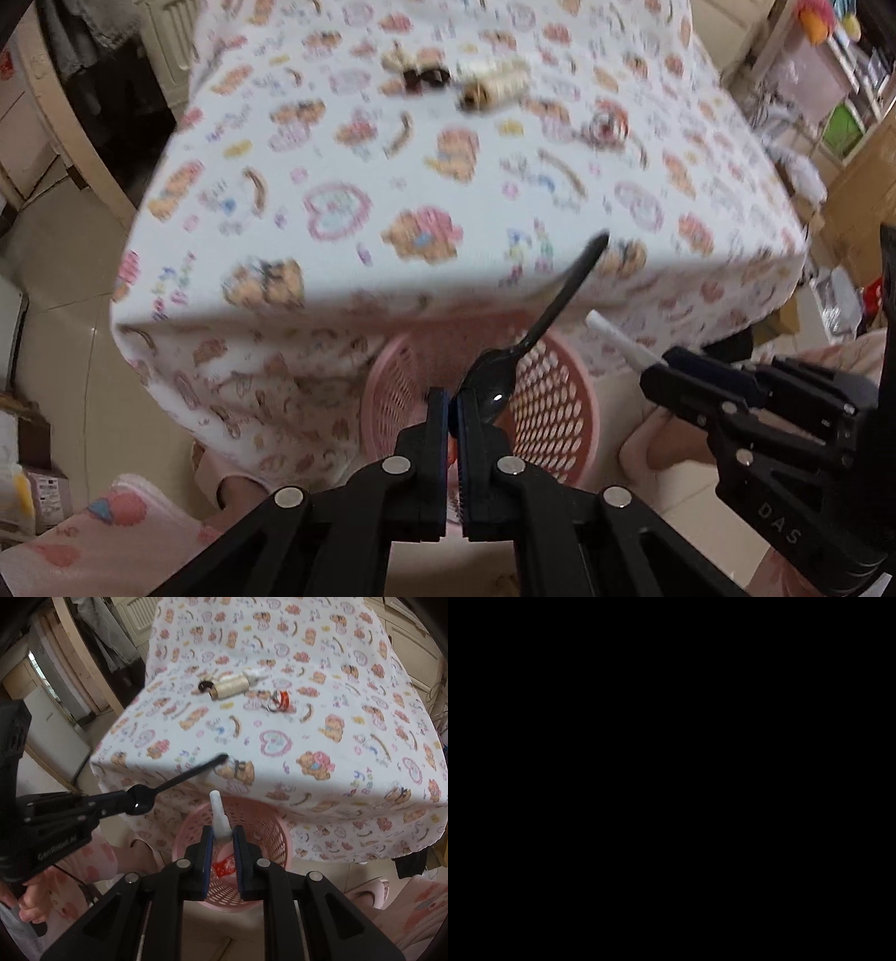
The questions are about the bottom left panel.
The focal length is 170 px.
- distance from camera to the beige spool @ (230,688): 20.2 centimeters.
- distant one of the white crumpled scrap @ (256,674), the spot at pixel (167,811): The spot at pixel (167,811).
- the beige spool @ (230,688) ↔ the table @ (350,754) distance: 16.7 centimeters.
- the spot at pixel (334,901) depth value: 4.6 centimeters.
